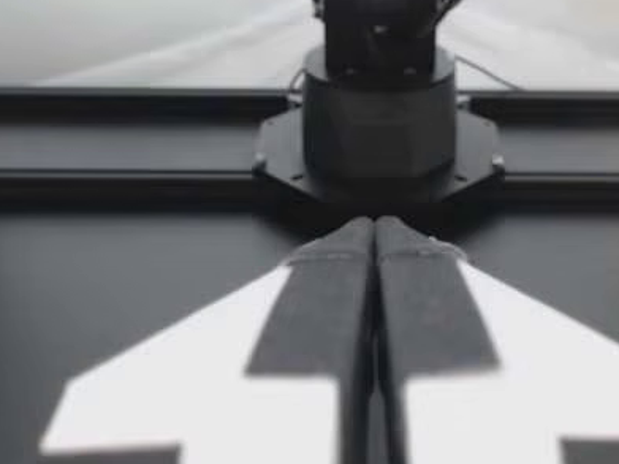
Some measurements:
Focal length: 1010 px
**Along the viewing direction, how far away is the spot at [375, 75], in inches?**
Its depth is about 28 in.

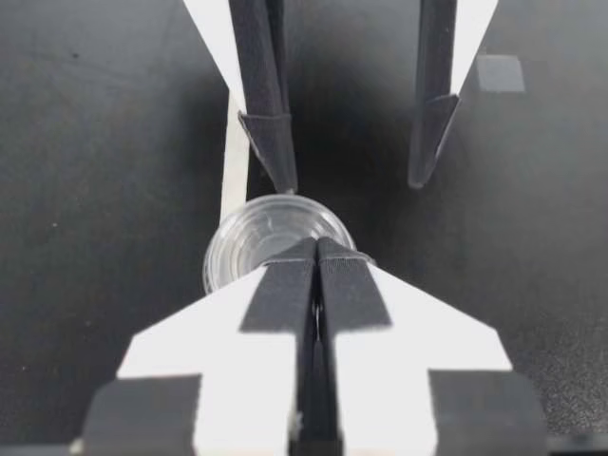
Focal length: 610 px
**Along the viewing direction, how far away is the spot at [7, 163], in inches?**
Its depth is about 9 in.

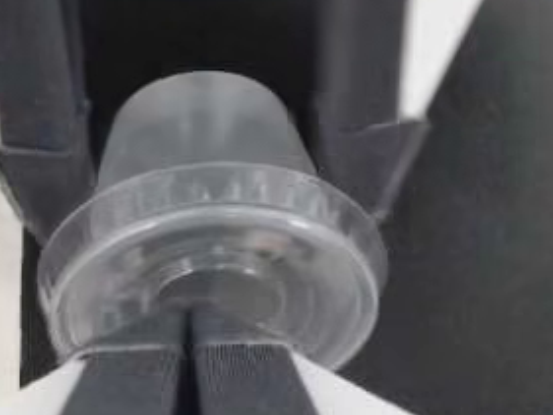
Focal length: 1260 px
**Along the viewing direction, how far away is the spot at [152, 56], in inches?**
Its depth is about 8 in.

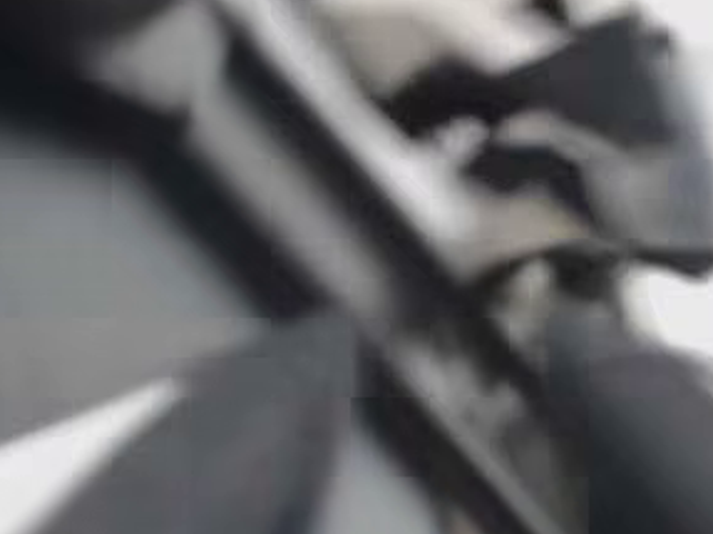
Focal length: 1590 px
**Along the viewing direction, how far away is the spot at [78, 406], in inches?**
Its depth is about 19 in.

